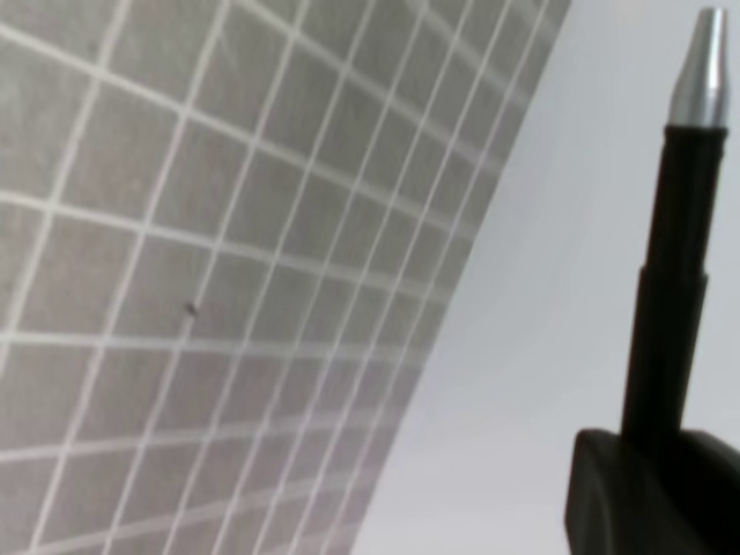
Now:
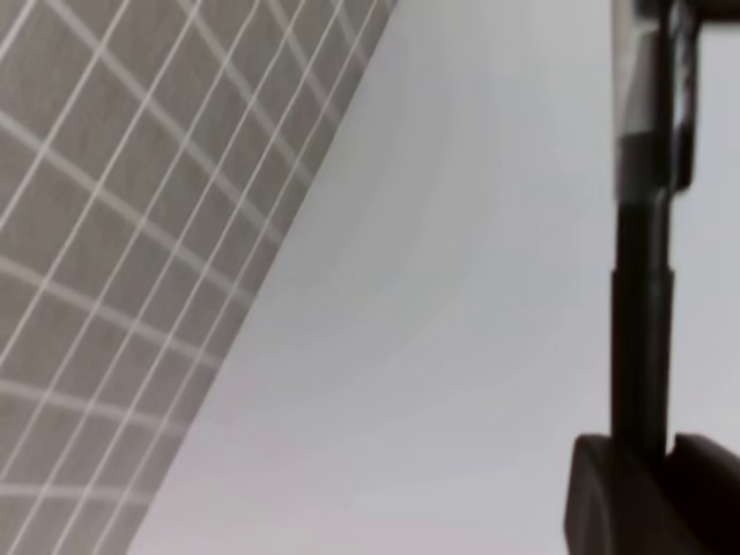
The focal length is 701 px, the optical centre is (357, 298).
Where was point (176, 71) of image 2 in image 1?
out of view
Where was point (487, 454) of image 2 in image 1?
out of view
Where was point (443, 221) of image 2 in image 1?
out of view
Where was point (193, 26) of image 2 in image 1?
out of view
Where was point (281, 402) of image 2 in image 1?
[550, 173]
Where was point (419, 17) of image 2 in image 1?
out of view
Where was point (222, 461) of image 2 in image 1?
[493, 239]
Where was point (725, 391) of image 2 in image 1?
out of view
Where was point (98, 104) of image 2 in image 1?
out of view
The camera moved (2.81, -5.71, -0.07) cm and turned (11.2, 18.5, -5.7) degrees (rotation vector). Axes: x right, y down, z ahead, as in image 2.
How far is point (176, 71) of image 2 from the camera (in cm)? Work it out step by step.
In image 1: out of view, so can't triangulate
Estimated depth ~ 35.8 cm
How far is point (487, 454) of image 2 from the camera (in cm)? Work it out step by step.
In image 1: out of view, so can't triangulate
Estimated depth ~ 45.8 cm
